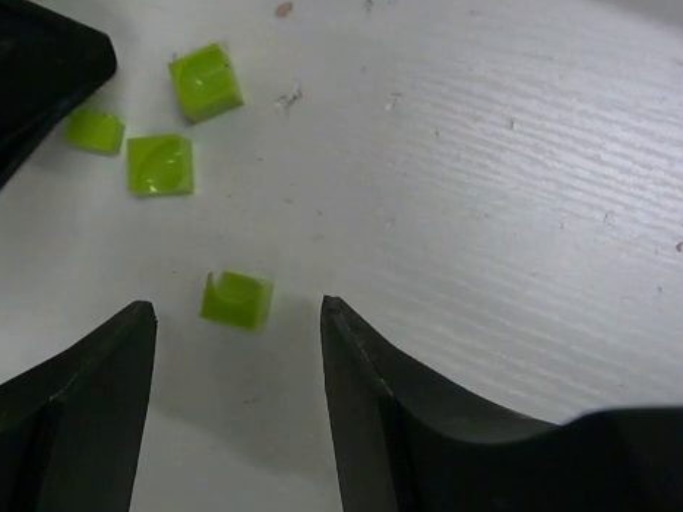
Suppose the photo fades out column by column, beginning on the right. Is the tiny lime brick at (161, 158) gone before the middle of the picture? no
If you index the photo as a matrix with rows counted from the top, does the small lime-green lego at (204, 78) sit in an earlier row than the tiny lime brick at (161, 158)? yes
